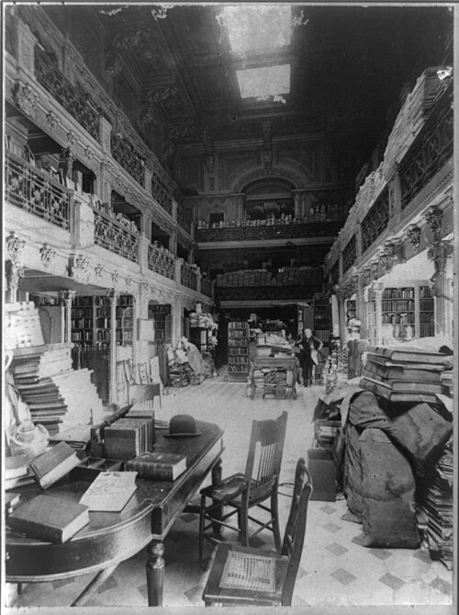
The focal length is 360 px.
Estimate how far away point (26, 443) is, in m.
2.133
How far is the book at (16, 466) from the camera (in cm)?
182.3
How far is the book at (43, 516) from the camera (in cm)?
139.7
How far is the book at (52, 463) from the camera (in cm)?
172.7
